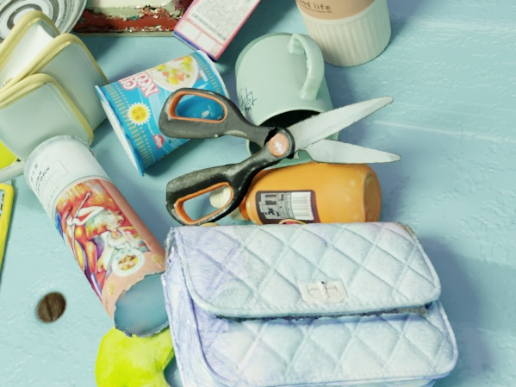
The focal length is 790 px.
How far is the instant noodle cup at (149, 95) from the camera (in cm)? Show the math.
Opposite edges: (113, 129), (222, 77)
Physical size across the view: about 11.8 cm
Size in the image = sqrt((222 - 113)^2 + (129 - 77)^2) = 121 px
Depth = focal length * physical size / size in the image = 790 * 11.8 / 121 = 77.0 cm
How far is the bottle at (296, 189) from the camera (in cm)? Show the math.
Opposite edges: (231, 213), (381, 211)
Physical size across the view: about 12.8 cm
Size in the image = sqrt((381 - 231)^2 + (213 - 211)^2) = 150 px
Depth = focal length * physical size / size in the image = 790 * 12.8 / 150 = 67.4 cm
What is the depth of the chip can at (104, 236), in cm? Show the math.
Opposite edges: (47, 139), (163, 327)
Physical size across the view: about 19.7 cm
Size in the image = sqrt((163 - 47)^2 + (327 - 139)^2) = 221 px
Depth = focal length * physical size / size in the image = 790 * 19.7 / 221 = 70.4 cm
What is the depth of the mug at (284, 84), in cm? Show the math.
Opposite edges: (234, 84), (327, 84)
Physical size across the view: about 8.4 cm
Size in the image = 327 - 234 = 93 px
Depth = focal length * physical size / size in the image = 790 * 8.4 / 93 = 71.4 cm
